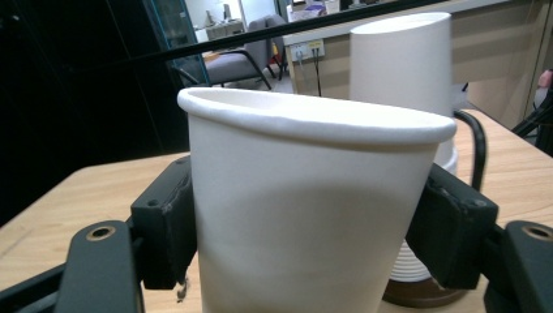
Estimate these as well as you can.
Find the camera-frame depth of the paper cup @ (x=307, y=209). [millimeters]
56
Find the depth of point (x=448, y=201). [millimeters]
70
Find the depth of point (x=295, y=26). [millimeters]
1071
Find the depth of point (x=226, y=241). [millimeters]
67
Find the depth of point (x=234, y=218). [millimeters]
63
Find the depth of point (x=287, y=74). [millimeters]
3697
